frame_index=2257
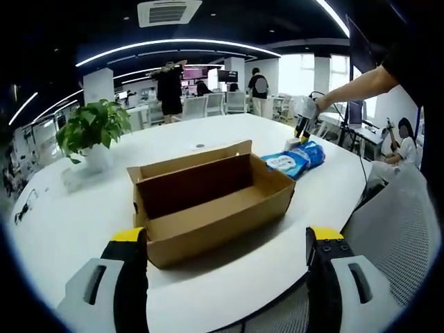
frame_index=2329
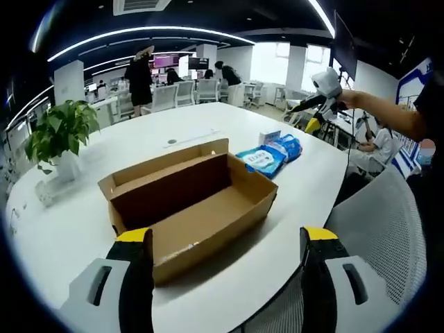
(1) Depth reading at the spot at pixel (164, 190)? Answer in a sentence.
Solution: I'd estimate 27.6 cm.
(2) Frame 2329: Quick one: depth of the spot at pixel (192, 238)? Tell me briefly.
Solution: About 25.4 cm.
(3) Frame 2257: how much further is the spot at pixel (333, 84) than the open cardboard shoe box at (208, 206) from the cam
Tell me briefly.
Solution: Looks like 302.9 cm.
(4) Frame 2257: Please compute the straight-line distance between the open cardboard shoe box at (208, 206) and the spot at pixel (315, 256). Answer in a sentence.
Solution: I get 28.5 cm.
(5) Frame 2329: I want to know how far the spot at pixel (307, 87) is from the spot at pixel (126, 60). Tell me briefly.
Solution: Roughly 709.4 cm in a straight line.
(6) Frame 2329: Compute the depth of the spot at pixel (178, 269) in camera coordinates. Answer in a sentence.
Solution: I'd say 17.2 cm.
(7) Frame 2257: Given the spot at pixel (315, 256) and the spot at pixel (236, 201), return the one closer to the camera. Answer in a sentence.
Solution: The closer one is the spot at pixel (315, 256).
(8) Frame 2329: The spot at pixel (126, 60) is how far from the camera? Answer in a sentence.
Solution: Its depth is about 380.2 cm.
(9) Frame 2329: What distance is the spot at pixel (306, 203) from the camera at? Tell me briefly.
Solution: Estimated at 34.3 cm.
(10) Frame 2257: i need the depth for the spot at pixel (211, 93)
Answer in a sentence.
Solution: I'd estimate 271.1 cm.
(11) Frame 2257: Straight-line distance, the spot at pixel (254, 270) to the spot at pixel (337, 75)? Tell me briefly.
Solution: Approximately 549.3 cm.
